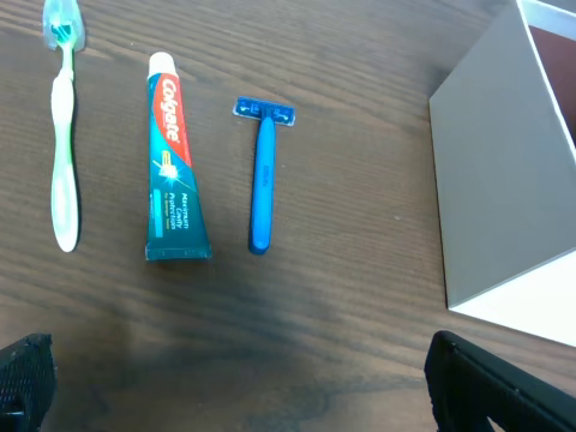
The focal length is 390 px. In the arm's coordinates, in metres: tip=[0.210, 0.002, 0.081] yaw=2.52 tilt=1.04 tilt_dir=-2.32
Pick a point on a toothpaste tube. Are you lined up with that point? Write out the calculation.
Toothpaste tube: pixel (178, 240)
Going straight down, the gripper lands at: (185, 403)
Offset right in the image ~ -0.010 m
Offset up in the image ~ 0.076 m
Image right, in the arm's axes = (cos(yaw), sin(yaw)) = (cos(2.52), sin(2.52)) = (-0.813, 0.582)
Image up, in the arm's axes = (-sin(yaw), cos(yaw)) = (-0.582, -0.813)
Move = offset right * image right + offset up * image up = -0.010 * (-0.813, 0.582) + 0.076 * (-0.582, -0.813) = (-0.036, -0.068) m
Target = tip + move = (0.210, 0.002) + (-0.036, -0.068) = (0.174, -0.066) m
Distance to move = sqrt((-0.036)**2 + (-0.068)**2) = 0.077 m
Lined up (within 0.02 m)? 0.077 >= 0.02, so no
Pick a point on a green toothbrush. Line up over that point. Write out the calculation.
Green toothbrush: pixel (64, 35)
Going straight down, the gripper lands at: (185, 403)
Offset right in the image ~ -0.101 m
Offset up in the image ~ 0.219 m
Image right, in the arm's axes = (cos(yaw), sin(yaw)) = (cos(2.52), sin(2.52)) = (-0.813, 0.582)
Image up, in the arm's axes = (-sin(yaw), cos(yaw)) = (-0.582, -0.813)
Move = offset right * image right + offset up * image up = -0.101 * (-0.813, 0.582) + 0.219 * (-0.582, -0.813) = (-0.045, -0.237) m
Target = tip + move = (0.210, 0.002) + (-0.045, -0.237) = (0.165, -0.235) m
Distance to move = sqrt((-0.045)**2 + (-0.237)**2) = 0.241 m
Lined up to begin with (within 0.02 m)? 0.241 >= 0.02, so no
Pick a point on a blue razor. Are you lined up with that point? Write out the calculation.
Blue razor: pixel (274, 114)
Going straight down, the gripper lands at: (185, 403)
Offset right in the image ~ 0.046 m
Offset up in the image ~ 0.181 m
Image right, in the arm's axes = (cos(yaw), sin(yaw)) = (cos(2.52), sin(2.52)) = (-0.813, 0.582)
Image up, in the arm's axes = (-sin(yaw), cos(yaw)) = (-0.582, -0.813)
Move = offset right * image right + offset up * image up = 0.046 * (-0.813, 0.582) + 0.181 * (-0.582, -0.813) = (-0.143, -0.120) m
Target = tip + move = (0.210, 0.002) + (-0.143, -0.120) = (0.067, -0.118) m
Distance to move = sqrt((-0.143)**2 + (-0.120)**2) = 0.187 m
Lined up (within 0.02 m)? 0.187 >= 0.02, so no
